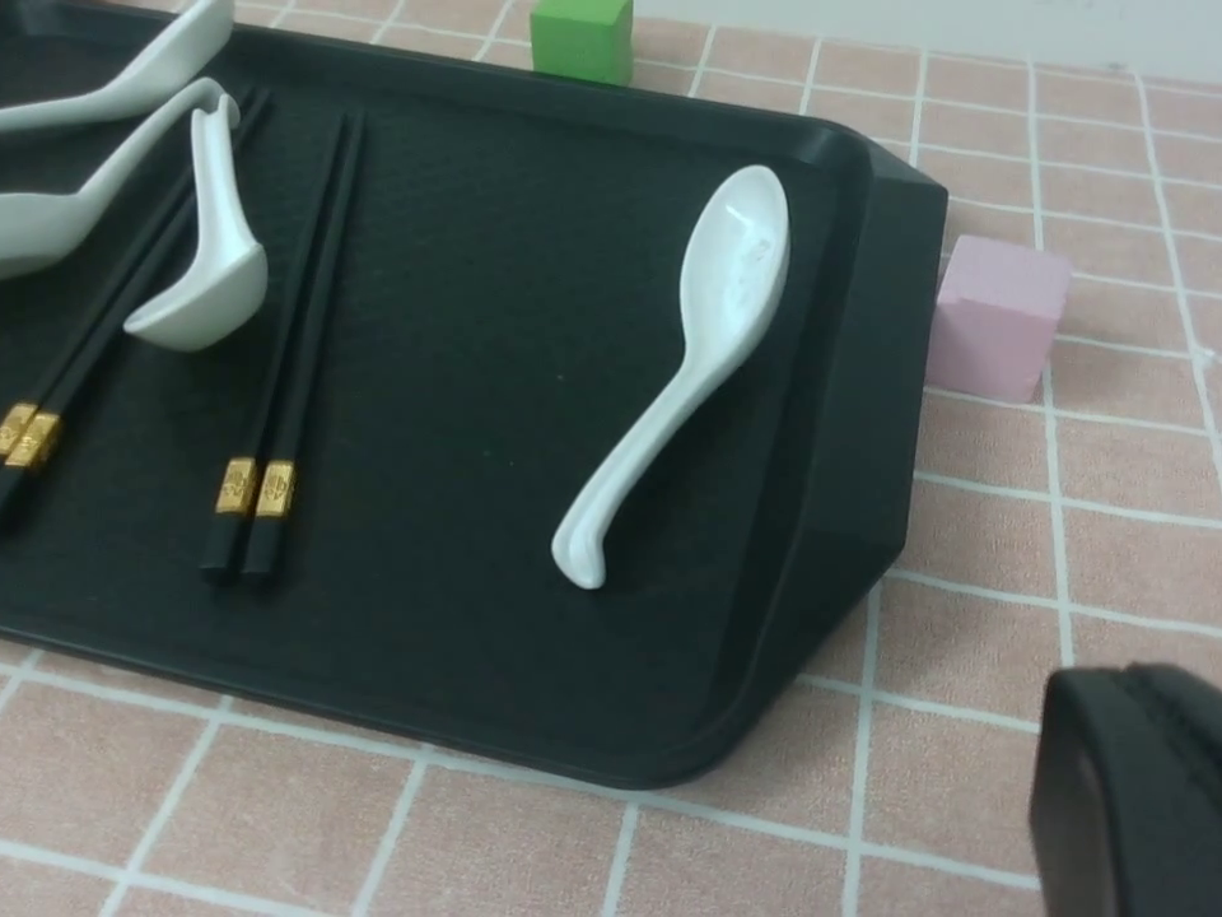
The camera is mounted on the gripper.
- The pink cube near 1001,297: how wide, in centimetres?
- 3.6 centimetres.
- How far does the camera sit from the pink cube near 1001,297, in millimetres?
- 349 millimetres.
